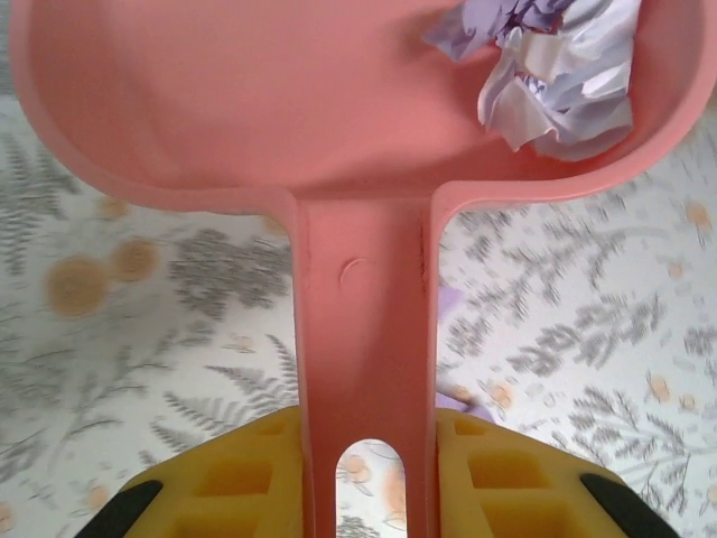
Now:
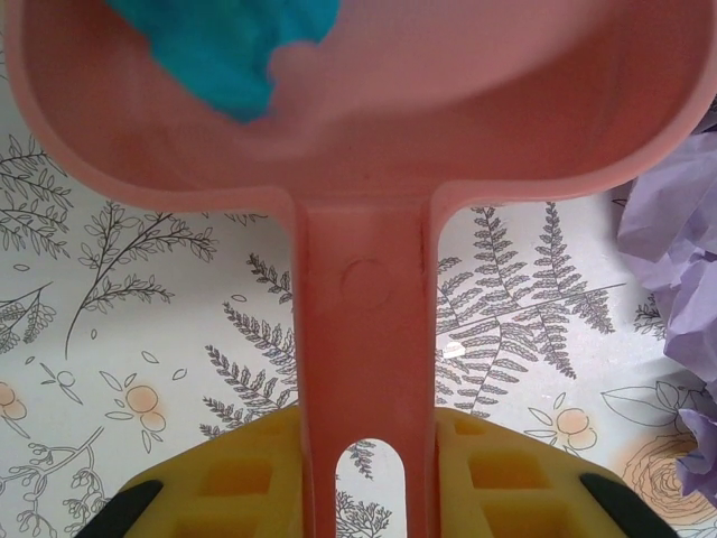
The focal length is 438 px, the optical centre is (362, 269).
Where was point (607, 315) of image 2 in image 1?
hidden
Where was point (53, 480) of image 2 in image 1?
out of view
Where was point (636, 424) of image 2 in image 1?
[388, 459]
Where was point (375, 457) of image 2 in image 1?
hidden
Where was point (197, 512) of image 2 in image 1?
on the gripper
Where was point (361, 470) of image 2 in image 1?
hidden
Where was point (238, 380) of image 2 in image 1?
hidden
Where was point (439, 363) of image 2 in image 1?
hidden
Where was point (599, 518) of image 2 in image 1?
on the gripper
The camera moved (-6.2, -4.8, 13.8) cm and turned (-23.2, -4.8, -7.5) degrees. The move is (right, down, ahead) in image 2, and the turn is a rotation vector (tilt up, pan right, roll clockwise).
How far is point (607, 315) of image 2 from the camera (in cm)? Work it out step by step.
In image 1: hidden, so can't triangulate
Depth ≈ 13.9 cm
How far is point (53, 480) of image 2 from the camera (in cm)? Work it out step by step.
In image 1: out of view, so can't triangulate
Depth ≈ 17.7 cm
